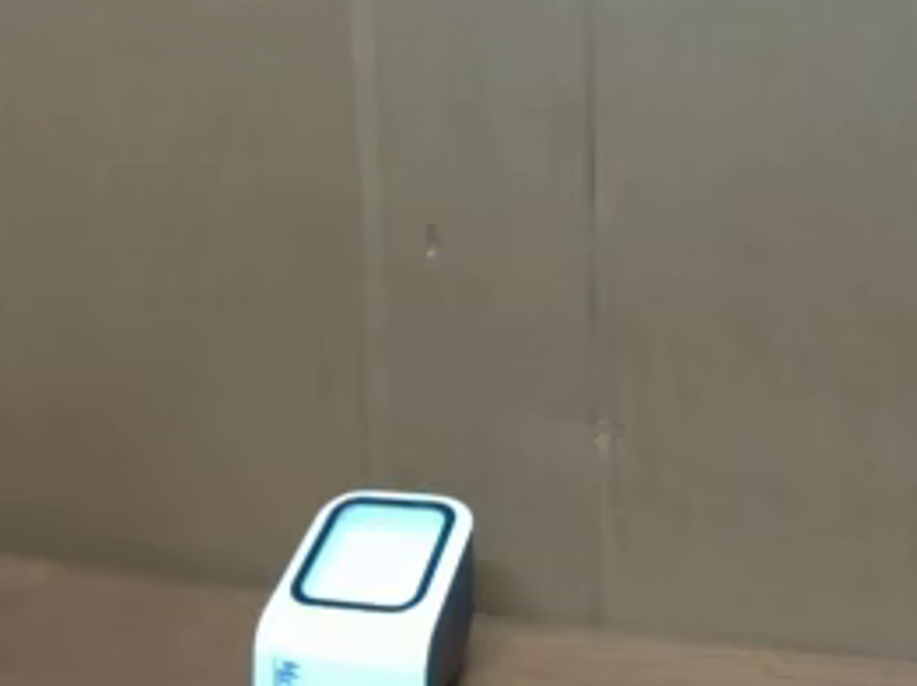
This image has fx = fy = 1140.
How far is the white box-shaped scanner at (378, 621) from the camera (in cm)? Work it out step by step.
Physical size ≈ 10.5 cm
Edges: (267, 606), (468, 634)
Size in pixels = √((468 - 267)² + (634 - 606)²) = 203 px
Distance = focal length · physical size / size in pixels = 1140 · 10.5 / 203 = 59.0 cm
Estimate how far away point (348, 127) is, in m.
0.694
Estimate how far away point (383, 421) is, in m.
0.715
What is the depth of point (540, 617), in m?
0.695
